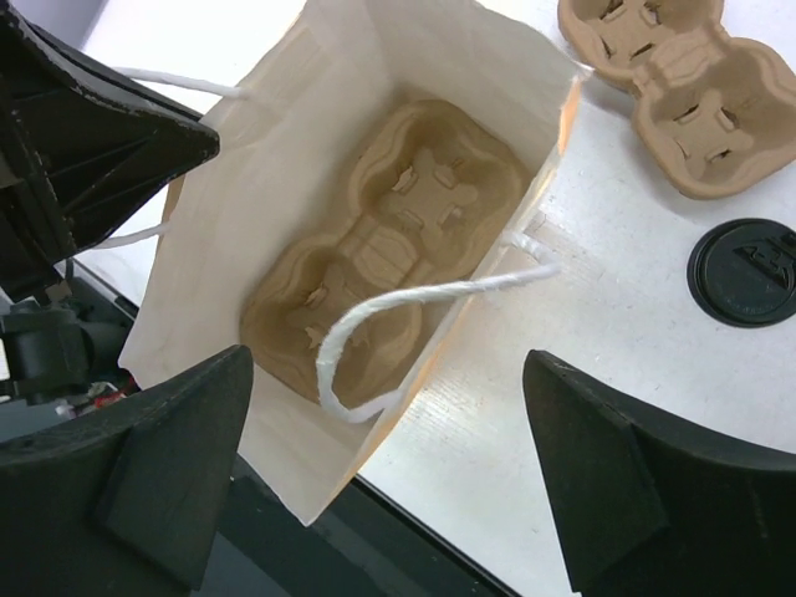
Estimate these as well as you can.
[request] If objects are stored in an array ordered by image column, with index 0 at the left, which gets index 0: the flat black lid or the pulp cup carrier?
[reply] The pulp cup carrier
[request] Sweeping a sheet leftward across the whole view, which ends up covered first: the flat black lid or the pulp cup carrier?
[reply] The flat black lid
